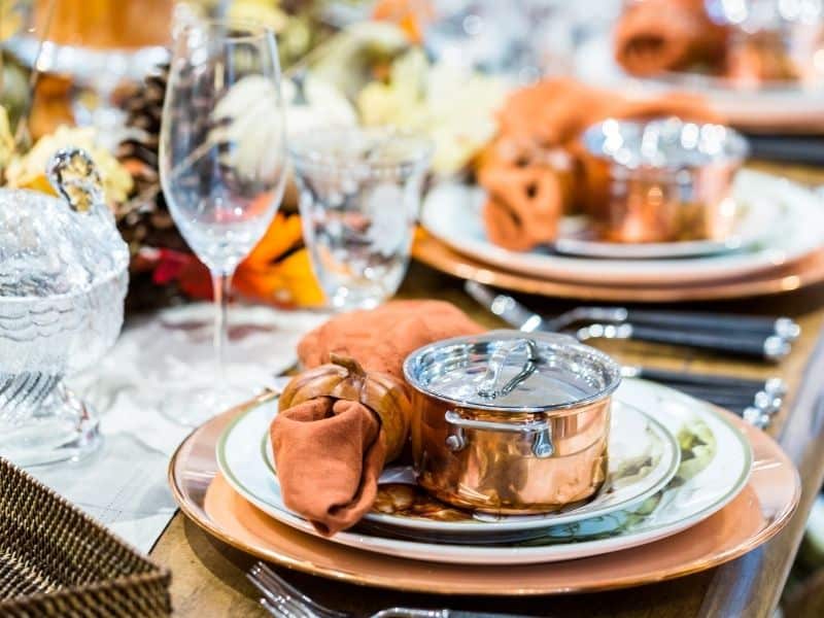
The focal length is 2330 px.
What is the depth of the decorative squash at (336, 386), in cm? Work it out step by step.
Opposite edges: (287, 382), (407, 439)
True span ≈ 6.3 cm
Apparent span = √((407 − 287)² + (439 − 382)²) = 133 px
Distance from the camera = focal length × true span ÷ apparent span = 2330 × 6.3 ÷ 133 = 110.4 cm
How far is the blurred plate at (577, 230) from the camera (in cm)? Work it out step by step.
Opposite edges: (425, 218), (777, 223)
True span ≈ 23.5 cm
Apparent span = √((777 − 425)² + (223 − 218)²) = 352 px
Distance from the camera = focal length × true span ÷ apparent span = 2330 × 23.5 ÷ 352 = 155.6 cm
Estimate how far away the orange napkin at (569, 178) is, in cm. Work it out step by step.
Opposite edges: (504, 248), (687, 95)
True span ≈ 16.1 cm
Apparent span = √((687 − 504)² + (248 − 95)²) = 239 px
Distance from the camera = focal length × true span ÷ apparent span = 2330 × 16.1 ÷ 239 = 157.0 cm
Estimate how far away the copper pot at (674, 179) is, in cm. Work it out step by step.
Opposite edges: (581, 144), (748, 145)
True span ≈ 10.9 cm
Apparent span = √((748 − 581)² + (145 − 144)²) = 167 px
Distance from the camera = focal length × true span ÷ apparent span = 2330 × 10.9 ÷ 167 = 152.1 cm
